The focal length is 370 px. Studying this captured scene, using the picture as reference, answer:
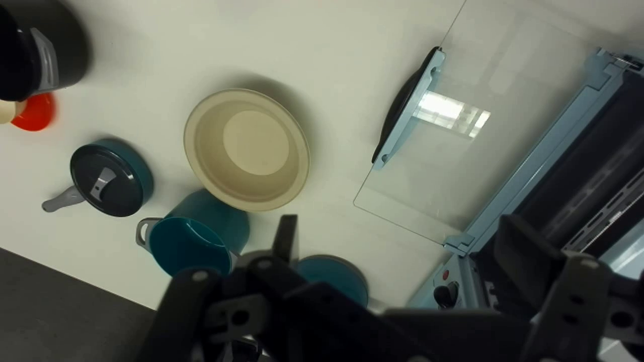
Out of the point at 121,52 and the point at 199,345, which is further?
the point at 121,52

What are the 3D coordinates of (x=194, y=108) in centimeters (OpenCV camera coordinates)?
(-14.8, -8.5, 42.6)

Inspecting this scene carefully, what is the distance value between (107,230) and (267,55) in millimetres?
413

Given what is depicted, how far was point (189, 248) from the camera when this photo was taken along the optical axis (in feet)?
1.760

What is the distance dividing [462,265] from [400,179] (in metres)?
0.121

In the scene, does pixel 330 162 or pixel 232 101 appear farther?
pixel 330 162

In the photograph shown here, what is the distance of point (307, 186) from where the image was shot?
1.605 feet

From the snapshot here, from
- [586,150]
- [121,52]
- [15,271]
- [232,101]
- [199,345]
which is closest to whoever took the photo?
[199,345]

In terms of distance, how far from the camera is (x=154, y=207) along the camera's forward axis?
0.560 meters

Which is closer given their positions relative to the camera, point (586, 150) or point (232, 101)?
point (586, 150)

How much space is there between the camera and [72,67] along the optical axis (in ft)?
1.425

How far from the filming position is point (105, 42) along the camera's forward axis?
0.450 m

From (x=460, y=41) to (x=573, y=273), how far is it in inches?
12.58

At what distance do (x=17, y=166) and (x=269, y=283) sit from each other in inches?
26.05

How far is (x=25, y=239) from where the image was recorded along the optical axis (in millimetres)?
659

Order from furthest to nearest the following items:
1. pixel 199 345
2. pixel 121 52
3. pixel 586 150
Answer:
pixel 121 52, pixel 586 150, pixel 199 345

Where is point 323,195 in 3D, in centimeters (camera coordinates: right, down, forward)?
(0.0, 1.8, 49.0)

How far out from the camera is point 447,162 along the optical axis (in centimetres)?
43.4

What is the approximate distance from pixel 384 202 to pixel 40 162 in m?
0.520

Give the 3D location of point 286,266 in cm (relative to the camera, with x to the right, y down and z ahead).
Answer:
(-1.2, 2.7, 11.5)

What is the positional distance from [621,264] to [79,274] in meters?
0.804

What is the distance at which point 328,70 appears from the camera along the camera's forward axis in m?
0.411

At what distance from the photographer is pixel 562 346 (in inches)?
2.94
